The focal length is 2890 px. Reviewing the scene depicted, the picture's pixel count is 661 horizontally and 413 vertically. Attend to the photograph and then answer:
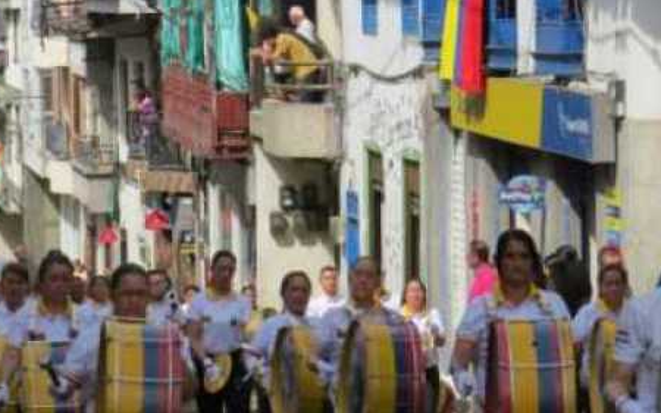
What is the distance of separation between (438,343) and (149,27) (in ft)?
116

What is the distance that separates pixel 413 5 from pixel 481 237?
3855mm

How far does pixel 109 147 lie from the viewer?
61.2 metres

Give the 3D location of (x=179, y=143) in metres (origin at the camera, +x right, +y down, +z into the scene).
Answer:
(-2.46, -1.03, 47.29)

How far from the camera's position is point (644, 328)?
37.9ft

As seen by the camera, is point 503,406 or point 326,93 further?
point 326,93

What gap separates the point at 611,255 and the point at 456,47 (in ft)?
31.7

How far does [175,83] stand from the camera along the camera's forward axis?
4752cm

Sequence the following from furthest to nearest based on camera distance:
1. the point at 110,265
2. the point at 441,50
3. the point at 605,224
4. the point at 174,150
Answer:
the point at 110,265, the point at 174,150, the point at 441,50, the point at 605,224

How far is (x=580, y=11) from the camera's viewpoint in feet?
84.7

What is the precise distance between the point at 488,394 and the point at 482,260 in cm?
1103

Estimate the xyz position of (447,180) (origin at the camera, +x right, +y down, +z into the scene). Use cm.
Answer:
(127, -29, 3160)

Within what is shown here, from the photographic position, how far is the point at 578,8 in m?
25.9

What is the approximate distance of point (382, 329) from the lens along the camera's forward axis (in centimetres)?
1510

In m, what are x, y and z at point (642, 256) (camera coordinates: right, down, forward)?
(2.59, 0.41, 24.08)

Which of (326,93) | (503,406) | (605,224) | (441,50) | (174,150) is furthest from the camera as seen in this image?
(174,150)

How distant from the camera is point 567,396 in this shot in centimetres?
1292

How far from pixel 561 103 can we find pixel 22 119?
52036mm

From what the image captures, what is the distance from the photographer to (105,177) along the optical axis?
6037 centimetres

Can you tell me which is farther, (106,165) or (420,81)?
(106,165)

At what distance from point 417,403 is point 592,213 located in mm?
11299

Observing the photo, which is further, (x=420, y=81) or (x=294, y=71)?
(x=294, y=71)

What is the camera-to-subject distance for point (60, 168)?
6643cm
